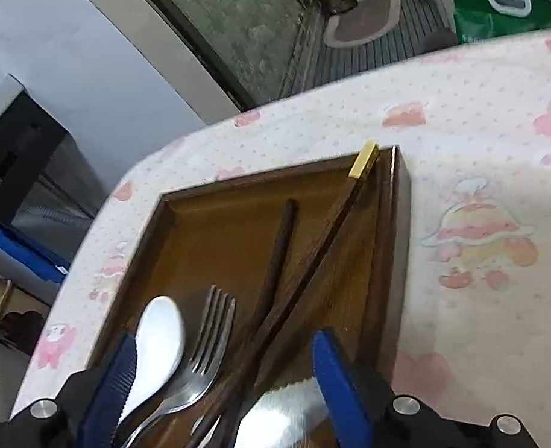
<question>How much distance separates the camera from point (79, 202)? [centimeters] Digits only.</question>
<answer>120.4</answer>
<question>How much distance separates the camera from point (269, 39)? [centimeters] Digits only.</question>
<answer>123.7</answer>
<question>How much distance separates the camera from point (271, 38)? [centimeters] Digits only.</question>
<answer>124.8</answer>
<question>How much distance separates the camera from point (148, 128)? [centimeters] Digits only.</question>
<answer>84.1</answer>
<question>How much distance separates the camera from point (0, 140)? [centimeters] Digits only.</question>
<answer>73.7</answer>
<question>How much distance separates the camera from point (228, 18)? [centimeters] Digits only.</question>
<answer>102.5</answer>
